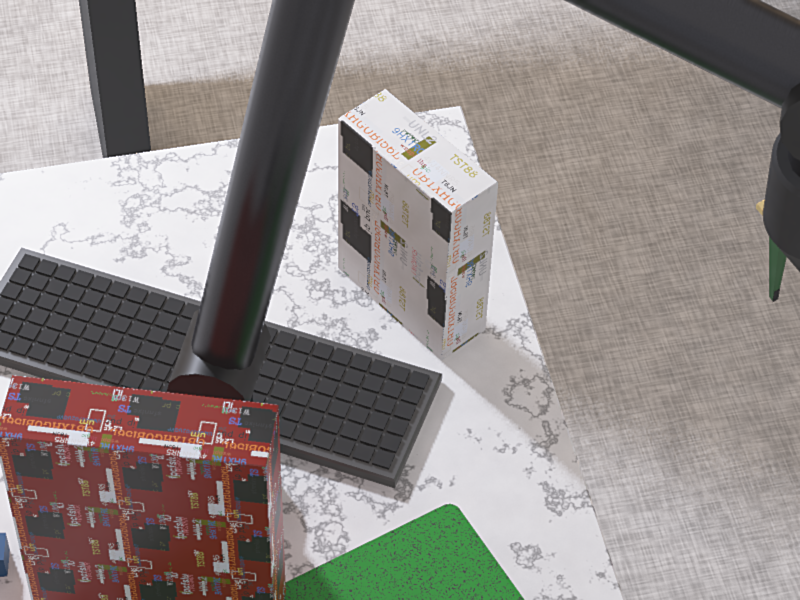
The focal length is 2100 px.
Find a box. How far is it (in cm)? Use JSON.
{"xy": [415, 223], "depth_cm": 187.5}
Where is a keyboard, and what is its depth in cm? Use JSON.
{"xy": [143, 341], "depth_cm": 197.1}
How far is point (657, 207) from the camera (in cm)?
315.0
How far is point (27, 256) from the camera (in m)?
2.028
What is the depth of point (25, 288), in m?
2.004
